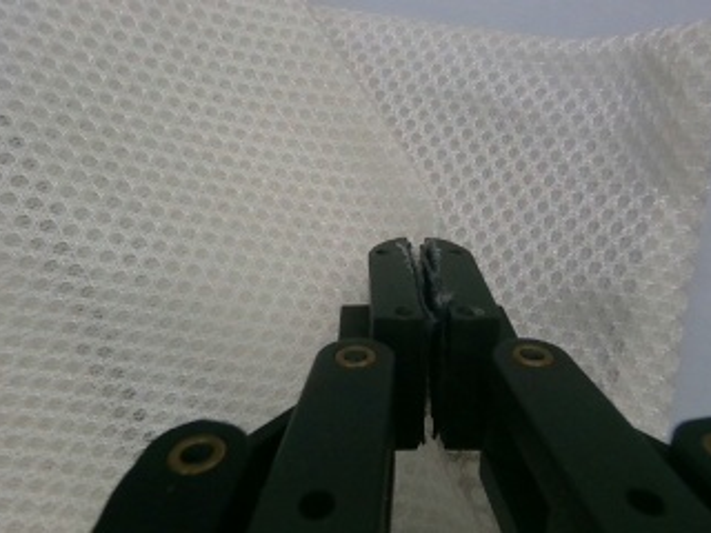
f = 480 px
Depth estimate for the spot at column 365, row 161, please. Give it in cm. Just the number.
13.1
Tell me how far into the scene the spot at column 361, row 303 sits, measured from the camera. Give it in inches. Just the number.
4.0
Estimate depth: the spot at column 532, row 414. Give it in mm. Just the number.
60
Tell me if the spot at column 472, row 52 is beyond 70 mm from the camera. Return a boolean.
True
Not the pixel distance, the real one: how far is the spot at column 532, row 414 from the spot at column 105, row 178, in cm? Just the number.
12.2
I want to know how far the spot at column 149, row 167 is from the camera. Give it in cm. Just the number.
13.3
